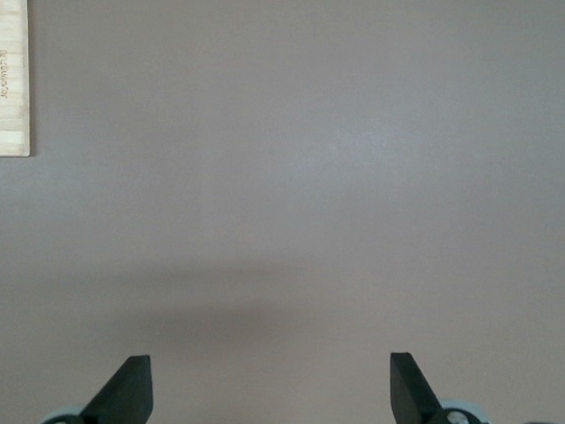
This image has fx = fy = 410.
Check: the point at 215,43 nearer than 400 mm to camera? Reply YES or NO.
NO
What is the depth value of the point at 94,36? Use a full sentence.
Measured from the camera, the point at 94,36 is 617 mm away.
Checking: how far is the point at 333,389 from my camera right now? Use a full sentence.
The depth at the point at 333,389 is 625 mm.
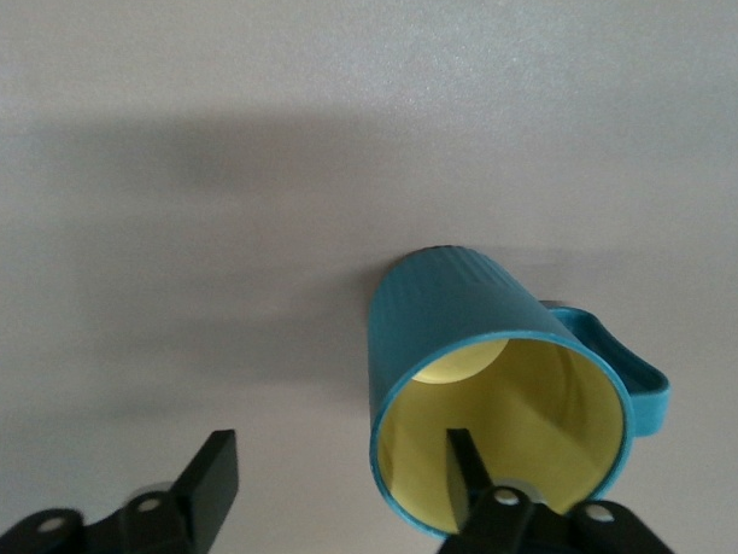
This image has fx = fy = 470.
Check: the point at 406,52 nearer than 90 mm to camera? Reply YES or NO.
NO
What is the depth value of the point at 572,250? Use a full sentence.
Measured from the camera, the point at 572,250 is 219 mm away.
Checking: how far is the point at 437,85 from my camera right now? Use a full sentence.
The depth at the point at 437,85 is 191 mm.
